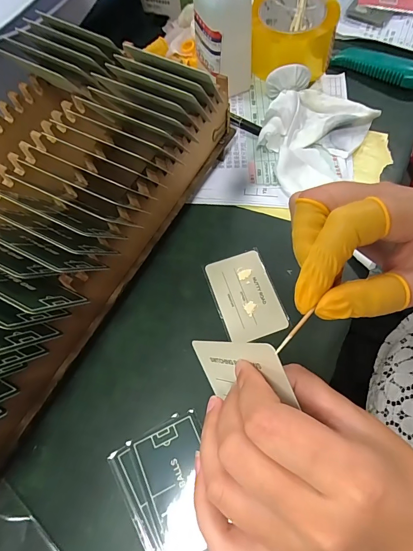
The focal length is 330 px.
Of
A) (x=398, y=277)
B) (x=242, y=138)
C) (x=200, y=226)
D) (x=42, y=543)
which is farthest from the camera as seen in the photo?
(x=242, y=138)

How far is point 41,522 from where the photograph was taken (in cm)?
24.8

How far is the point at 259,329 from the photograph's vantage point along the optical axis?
29.6 centimetres

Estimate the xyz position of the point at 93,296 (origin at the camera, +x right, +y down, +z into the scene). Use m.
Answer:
(-0.091, 0.019, 0.287)

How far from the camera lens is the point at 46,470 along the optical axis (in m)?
0.263

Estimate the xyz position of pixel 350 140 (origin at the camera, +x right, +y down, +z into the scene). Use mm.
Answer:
(168, -155, 379)

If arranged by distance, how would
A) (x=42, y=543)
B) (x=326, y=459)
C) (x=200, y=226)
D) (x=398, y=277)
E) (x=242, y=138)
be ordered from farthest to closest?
1. (x=242, y=138)
2. (x=200, y=226)
3. (x=42, y=543)
4. (x=398, y=277)
5. (x=326, y=459)

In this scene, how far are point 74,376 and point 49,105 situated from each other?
0.261 m

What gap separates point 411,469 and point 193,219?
0.915 feet

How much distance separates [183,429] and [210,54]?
0.382 metres

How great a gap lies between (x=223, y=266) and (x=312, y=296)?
0.170 m

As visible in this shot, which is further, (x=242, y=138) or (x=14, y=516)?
(x=242, y=138)

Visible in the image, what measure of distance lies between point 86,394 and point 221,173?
0.258 meters

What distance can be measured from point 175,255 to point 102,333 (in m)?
0.098

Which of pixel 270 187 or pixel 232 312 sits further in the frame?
pixel 270 187

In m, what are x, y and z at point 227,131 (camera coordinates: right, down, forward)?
(0.025, -0.156, 0.372)

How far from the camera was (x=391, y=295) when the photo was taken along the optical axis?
0.159 metres

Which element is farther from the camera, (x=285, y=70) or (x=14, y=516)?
(x=285, y=70)

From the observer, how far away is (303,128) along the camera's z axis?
390mm

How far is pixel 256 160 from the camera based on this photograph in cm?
38.1

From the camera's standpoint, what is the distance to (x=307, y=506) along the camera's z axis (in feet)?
0.399

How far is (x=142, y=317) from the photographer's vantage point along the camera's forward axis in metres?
0.308

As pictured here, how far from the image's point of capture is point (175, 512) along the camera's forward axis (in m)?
0.238
